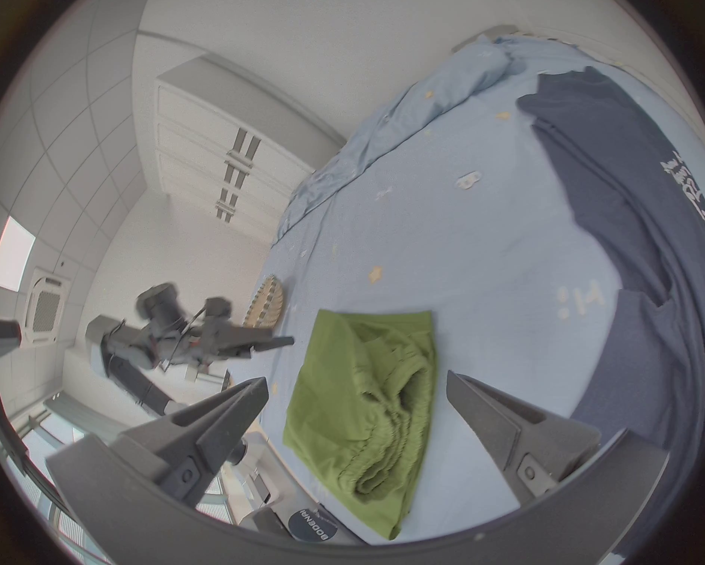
In this image, the depth of the surface at (418, 116) is roughly 17.8in.
Of the surface at (392, 302) and the surface at (214, 217), the lower depth value goes to the surface at (392, 302).
The distance between the camera and the surface at (407, 115) comes out to 18.8in.
The surface at (451, 446) appears at a camera distance of 5.9in.
Comparing the surface at (503, 384) and the surface at (400, 295), the more distant object is the surface at (400, 295).
